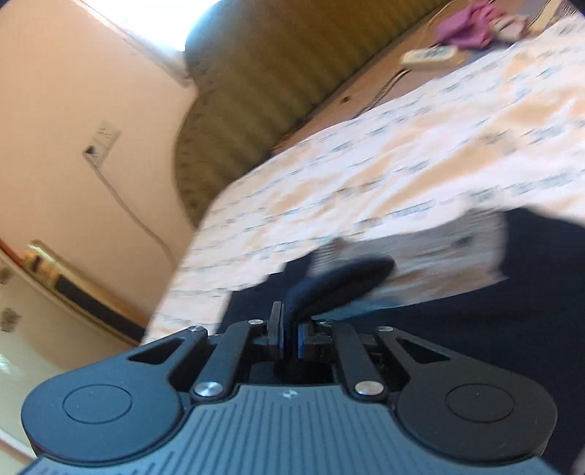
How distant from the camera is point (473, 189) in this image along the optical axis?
21.1cm

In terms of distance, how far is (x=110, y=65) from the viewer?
2.236 ft

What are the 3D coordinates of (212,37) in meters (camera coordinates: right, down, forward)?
(-0.266, -0.707, 0.698)

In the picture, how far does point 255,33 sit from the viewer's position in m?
0.718

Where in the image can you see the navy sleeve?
[336, 281]

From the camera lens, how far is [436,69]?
47.2 cm

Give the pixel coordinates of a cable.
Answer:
[127, 208]

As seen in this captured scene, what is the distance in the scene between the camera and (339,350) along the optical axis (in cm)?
7.5

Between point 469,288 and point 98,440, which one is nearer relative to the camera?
point 98,440

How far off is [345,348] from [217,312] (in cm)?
38.2

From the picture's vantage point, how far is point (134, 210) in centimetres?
89.5

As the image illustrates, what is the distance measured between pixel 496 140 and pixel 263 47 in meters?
0.843

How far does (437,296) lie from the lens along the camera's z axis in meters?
0.185

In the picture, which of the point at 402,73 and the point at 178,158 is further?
the point at 178,158

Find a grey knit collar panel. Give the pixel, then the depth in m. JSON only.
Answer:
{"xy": [438, 251], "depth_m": 0.206}

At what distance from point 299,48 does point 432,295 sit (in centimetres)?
93.7

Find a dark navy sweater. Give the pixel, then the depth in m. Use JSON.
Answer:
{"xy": [512, 322], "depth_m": 0.130}

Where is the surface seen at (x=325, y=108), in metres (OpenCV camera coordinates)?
(0.118, -0.477, 0.857)

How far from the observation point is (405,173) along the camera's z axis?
0.291 metres

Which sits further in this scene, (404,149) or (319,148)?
(319,148)

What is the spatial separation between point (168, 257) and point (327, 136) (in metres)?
0.794
